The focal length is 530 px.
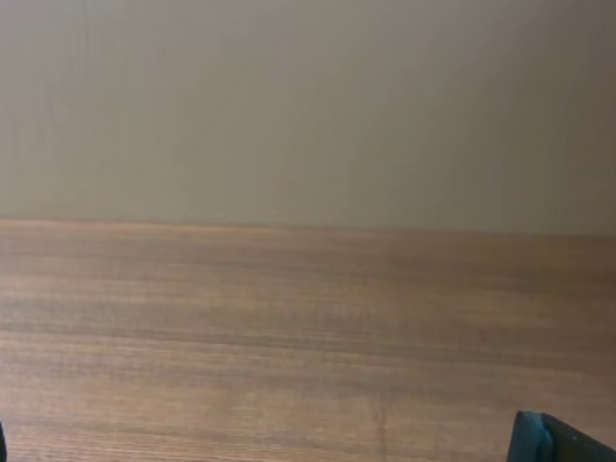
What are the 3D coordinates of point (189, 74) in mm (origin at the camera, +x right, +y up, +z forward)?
(-127, 166, 560)

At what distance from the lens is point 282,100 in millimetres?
573

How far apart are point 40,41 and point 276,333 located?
399 millimetres

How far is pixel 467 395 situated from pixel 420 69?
33.6 centimetres

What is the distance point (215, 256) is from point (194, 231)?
6.9cm

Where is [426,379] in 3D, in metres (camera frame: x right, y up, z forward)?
(0.086, -0.109, 0.395)

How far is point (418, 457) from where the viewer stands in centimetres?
32.6

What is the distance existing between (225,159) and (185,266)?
0.138 meters

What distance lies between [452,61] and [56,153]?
17.59 inches

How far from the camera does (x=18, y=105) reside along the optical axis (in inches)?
22.45

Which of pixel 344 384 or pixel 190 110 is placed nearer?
pixel 344 384

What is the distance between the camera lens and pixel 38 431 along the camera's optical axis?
32.4 centimetres

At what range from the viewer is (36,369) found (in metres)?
0.378

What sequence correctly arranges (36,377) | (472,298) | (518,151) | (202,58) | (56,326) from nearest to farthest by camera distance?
(36,377), (56,326), (472,298), (202,58), (518,151)

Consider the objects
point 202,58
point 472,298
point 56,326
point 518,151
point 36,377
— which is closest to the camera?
point 36,377

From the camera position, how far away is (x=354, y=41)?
1.804 ft

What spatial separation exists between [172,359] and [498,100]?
423 mm

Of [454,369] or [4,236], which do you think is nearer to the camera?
[454,369]

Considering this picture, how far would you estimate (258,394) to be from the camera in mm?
369

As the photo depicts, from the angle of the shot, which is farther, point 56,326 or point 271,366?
point 56,326

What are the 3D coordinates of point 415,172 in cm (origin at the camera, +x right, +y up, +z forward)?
(11.9, 6.5, 60.8)

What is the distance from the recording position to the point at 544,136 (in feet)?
1.944

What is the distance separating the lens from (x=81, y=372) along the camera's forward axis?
0.378 m
